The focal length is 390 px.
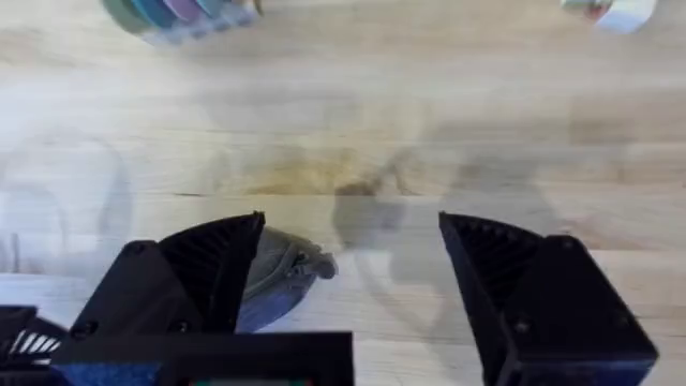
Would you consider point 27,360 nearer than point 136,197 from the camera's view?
Yes

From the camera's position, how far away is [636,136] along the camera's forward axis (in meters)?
0.33

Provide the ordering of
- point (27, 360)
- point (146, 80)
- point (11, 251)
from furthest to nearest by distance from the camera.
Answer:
point (11, 251), point (146, 80), point (27, 360)

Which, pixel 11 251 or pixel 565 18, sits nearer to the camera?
pixel 565 18

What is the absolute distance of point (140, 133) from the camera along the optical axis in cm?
41.4

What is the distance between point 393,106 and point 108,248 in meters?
0.34

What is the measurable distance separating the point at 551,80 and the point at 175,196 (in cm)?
37.8

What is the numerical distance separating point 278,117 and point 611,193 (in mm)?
310

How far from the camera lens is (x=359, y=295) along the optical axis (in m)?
0.38

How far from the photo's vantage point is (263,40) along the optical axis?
38.9cm

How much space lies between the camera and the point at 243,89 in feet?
1.29

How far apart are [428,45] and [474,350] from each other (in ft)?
0.93

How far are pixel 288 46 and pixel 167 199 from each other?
201 millimetres

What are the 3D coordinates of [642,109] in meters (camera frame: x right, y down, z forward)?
(0.250, -0.066, 0.333)

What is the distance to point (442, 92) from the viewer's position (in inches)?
14.20

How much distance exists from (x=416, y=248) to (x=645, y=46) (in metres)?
0.26

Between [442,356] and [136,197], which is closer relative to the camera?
[442,356]

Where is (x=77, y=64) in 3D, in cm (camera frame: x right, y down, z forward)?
(-29.3, -13.3, 42.5)

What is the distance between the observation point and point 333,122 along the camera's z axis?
1.241ft

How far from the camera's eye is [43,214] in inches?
17.16

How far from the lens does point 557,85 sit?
344mm

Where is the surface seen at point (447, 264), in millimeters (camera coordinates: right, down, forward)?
(92, 71, 362)

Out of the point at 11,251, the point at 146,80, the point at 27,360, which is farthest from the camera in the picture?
the point at 11,251
